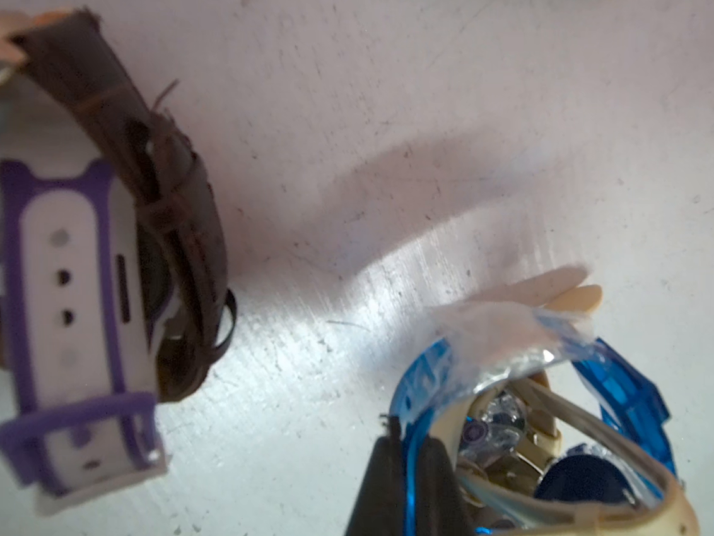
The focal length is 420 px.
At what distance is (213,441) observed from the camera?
13.1 centimetres

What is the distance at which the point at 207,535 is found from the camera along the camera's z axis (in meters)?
0.14

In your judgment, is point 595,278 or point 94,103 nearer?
point 94,103

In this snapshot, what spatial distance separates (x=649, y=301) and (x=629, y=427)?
0.193 feet

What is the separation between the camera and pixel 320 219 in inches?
4.39

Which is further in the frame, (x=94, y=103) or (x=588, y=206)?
(x=588, y=206)

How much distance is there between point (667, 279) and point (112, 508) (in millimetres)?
193

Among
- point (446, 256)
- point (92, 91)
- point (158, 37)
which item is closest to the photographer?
point (92, 91)

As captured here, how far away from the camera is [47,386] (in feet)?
0.22

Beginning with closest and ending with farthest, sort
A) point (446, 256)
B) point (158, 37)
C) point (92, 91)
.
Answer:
point (92, 91) → point (158, 37) → point (446, 256)

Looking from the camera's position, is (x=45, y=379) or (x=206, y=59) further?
(x=206, y=59)

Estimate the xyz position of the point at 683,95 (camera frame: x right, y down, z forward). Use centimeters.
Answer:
(10.5, -5.2, 12.0)

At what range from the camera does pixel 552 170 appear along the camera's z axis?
0.395 feet

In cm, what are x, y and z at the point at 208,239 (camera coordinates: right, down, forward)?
(-2.8, -0.6, 8.5)

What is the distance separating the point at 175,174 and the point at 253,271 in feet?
0.13

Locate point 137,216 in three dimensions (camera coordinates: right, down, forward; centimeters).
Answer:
(-3.6, -0.9, 7.4)

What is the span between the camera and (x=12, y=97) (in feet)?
0.21

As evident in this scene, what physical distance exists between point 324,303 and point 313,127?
0.150 ft

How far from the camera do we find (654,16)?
108 mm

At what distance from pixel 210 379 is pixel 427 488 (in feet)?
0.23

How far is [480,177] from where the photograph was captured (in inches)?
4.59

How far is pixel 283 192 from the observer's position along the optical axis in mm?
106

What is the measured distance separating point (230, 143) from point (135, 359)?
0.160ft
